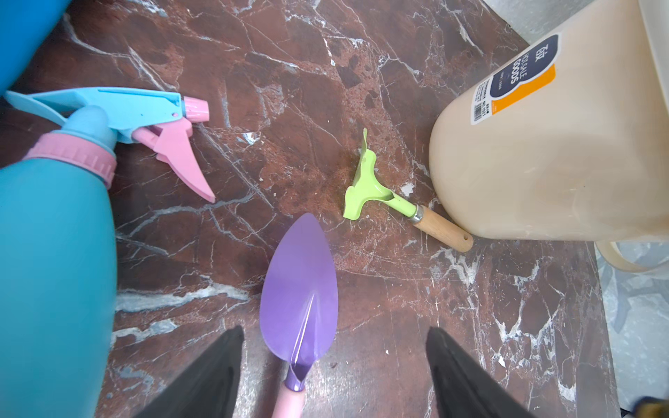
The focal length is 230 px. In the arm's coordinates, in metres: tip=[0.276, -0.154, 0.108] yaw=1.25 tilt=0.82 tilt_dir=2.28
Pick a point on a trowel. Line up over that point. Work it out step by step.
Trowel: at (298, 289)
Spot straight below the gripper: (281, 308)
Error right in the picture ≈ 0.012 m
Error up in the picture ≈ 0.010 m
Picture right, in the arm's axes = (cos(yaw), sin(yaw)) = (cos(1.25), sin(1.25)) = (0.315, 0.949)
Picture up, in the arm's axes = (-sin(yaw), cos(yaw)) = (-0.949, 0.315)
Move = error right × picture right + error up × picture up = 0.012 × (0.315, 0.949) + 0.010 × (-0.949, 0.315) = (-0.006, 0.015) m
Target = tip + move = (0.276, -0.154) + (-0.006, 0.015) = (0.270, -0.139) m
Length of the move = √((-0.006)² + 0.015²) = 0.016 m
Lined up already (within 0.02 m)? 0.016 < 0.02, so yes
